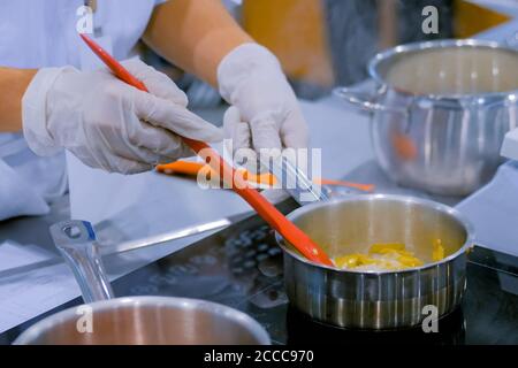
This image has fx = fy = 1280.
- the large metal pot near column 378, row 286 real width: 0.152 m
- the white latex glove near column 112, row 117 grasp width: 0.099 m
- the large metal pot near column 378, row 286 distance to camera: 1.046 m
